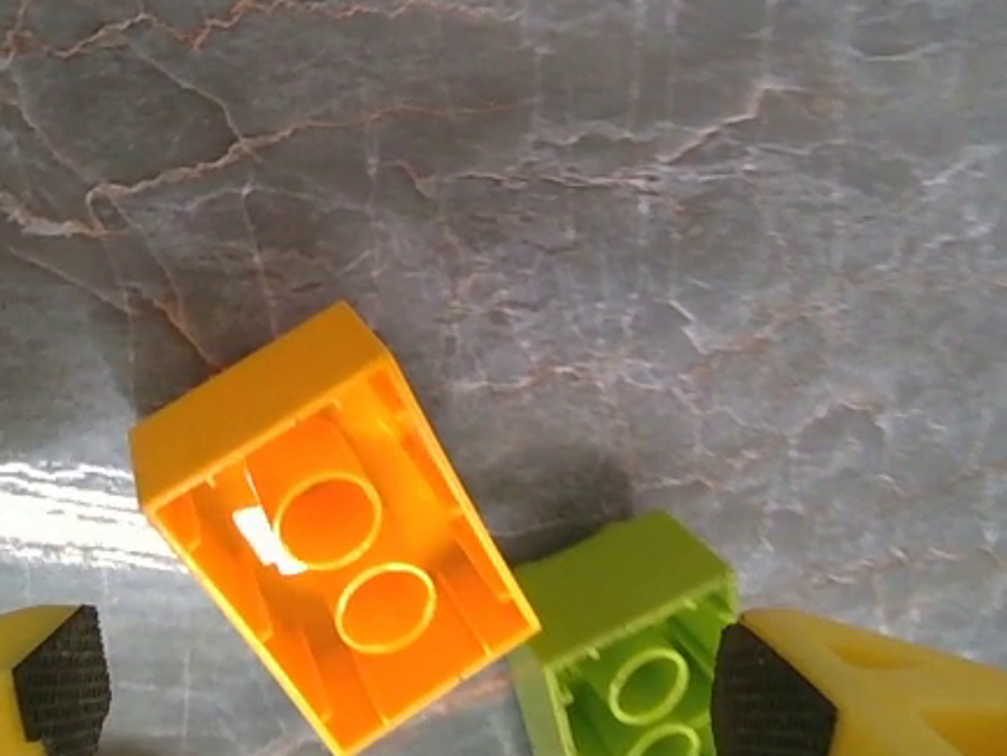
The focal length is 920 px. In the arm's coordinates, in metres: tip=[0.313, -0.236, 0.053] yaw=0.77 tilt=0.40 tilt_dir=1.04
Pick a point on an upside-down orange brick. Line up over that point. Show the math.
Upside-down orange brick: at (329, 554)
Spot straight below the gripper: (353, 554)
Gap right in the picture ≈ -0.003 m
Gap up in the picture ≈ 0.000 m
Picture right, in the arm's axes = (cos(yaw), sin(yaw)) = (cos(0.77), sin(0.77)) = (0.718, 0.696)
Picture up, in the arm's axes = (-sin(yaw), cos(yaw)) = (-0.696, 0.718)
Move = gap right * picture right + gap up * picture up = -0.003 * (0.718, 0.696) + 0.000 * (-0.696, 0.718) = (-0.002, -0.002) m
Goal = tip + move = (0.313, -0.236) + (-0.002, -0.002) = (0.311, -0.238) m
Length of the move = sqrt((-0.002)^2 + (-0.002)^2) = 0.003 m
Lined up already (within 0.02 m)? 0.003 < 0.02, so yes
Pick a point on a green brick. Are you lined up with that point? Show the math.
Green brick: at (643, 705)
Spot straight below the gripper: (353, 554)
Gap right in the picture ≈ 0.044 m
Gap up in the picture ≈ -0.039 m
Picture right, in the arm's axes = (cos(yaw), sin(yaw)) = (cos(0.77), sin(0.77)) = (0.718, 0.696)
Picture up, in the arm's axes = (-sin(yaw), cos(yaw)) = (-0.696, 0.718)
Move = gap right * picture right + gap up * picture up = 0.044 * (0.718, 0.696) + (-0.039) * (-0.696, 0.718) = (0.059, 0.003) m
Goal = tip + move = (0.313, -0.236) + (0.059, 0.003) = (0.372, -0.233) m
Length of the move = sqrt(0.059^2 + 0.003^2) = 0.059 m
Lined up (within 0.02 m)? 0.059 >= 0.02, so no
